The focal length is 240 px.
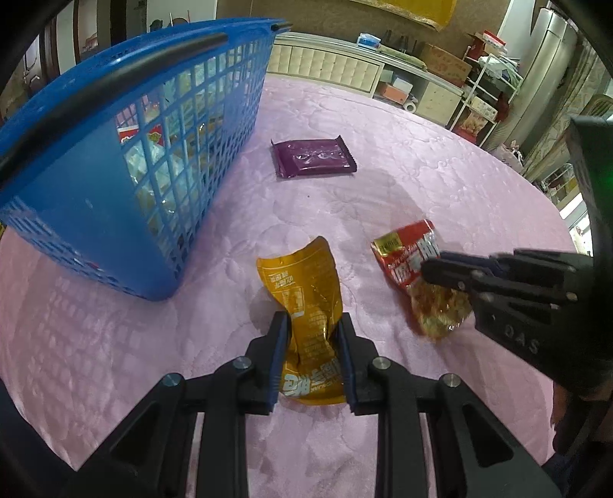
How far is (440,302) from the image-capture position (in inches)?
5.49

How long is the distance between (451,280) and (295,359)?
0.103m

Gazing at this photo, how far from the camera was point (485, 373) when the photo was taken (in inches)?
5.15

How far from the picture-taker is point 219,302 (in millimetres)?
129

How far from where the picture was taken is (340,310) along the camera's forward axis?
110 millimetres

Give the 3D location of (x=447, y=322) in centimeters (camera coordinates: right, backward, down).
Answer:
(9.1, -13.3, 4.3)

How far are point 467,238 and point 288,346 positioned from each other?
20.6cm

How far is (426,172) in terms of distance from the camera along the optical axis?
0.244 m

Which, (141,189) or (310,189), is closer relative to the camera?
(141,189)

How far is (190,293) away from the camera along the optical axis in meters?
0.128

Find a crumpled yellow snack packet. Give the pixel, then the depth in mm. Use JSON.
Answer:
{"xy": [307, 291], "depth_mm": 113}

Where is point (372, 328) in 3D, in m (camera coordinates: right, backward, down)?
(0.039, -0.138, 0.044)

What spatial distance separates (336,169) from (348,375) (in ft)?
0.581

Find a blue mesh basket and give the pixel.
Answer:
[88,199]

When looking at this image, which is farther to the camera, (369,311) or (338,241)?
(338,241)

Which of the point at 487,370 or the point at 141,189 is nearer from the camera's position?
the point at 141,189

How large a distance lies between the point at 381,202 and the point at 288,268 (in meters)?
0.122

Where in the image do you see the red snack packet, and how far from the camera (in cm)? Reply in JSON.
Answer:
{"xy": [406, 253], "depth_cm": 16.1}

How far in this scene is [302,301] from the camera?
0.113 metres

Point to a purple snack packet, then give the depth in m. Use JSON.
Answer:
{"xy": [314, 158], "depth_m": 0.202}

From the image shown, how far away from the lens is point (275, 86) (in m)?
0.304
